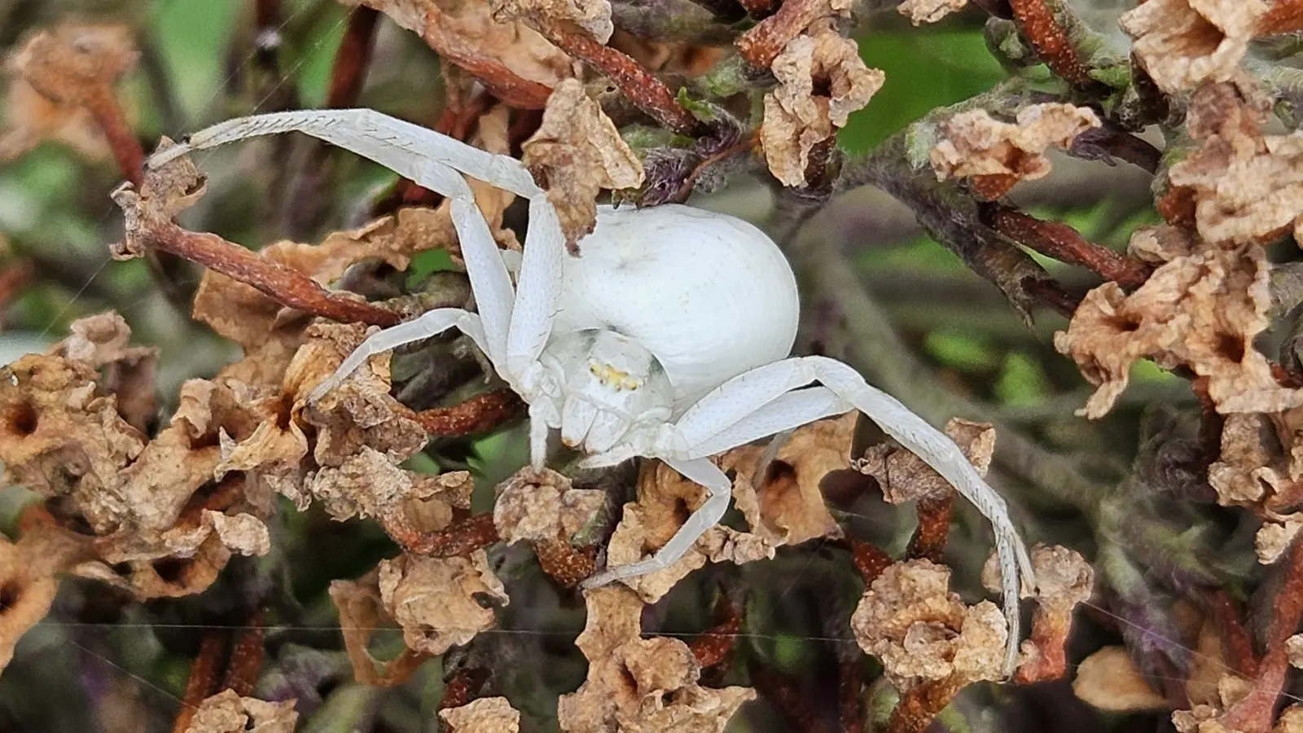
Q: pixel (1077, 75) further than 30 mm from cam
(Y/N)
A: Y
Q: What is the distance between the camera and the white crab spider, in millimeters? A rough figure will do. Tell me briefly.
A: Approximately 52 mm.
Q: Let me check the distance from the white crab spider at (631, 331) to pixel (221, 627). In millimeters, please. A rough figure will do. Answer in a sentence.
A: It comes to 13 mm.
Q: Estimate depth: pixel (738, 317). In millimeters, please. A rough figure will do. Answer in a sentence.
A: That's 51 mm.
